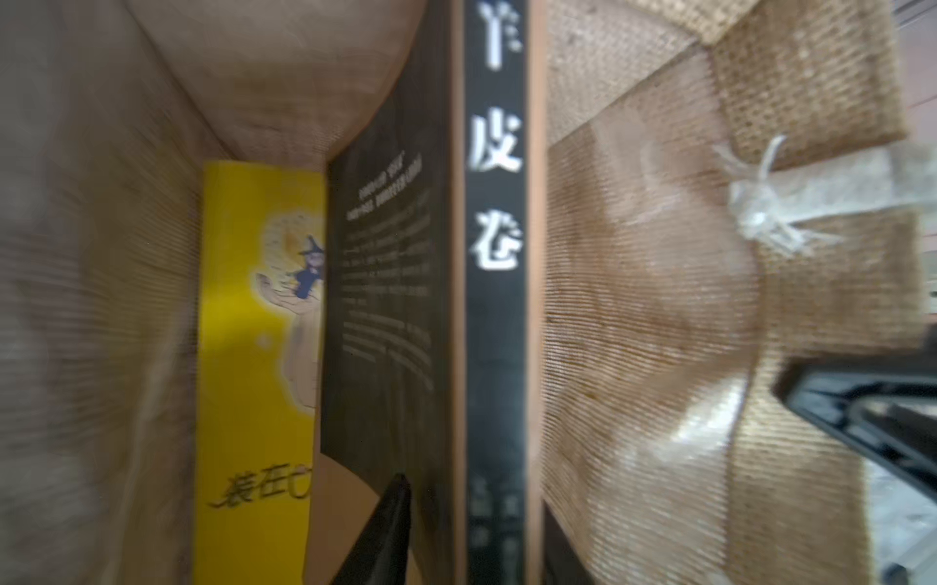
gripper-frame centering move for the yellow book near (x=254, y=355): Left: 11.7 centimeters, down: 2.3 centimeters.
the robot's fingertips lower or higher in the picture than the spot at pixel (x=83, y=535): Higher.
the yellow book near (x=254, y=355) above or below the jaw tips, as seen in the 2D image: Above.
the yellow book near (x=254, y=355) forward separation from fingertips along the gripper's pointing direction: 9.1 centimeters.
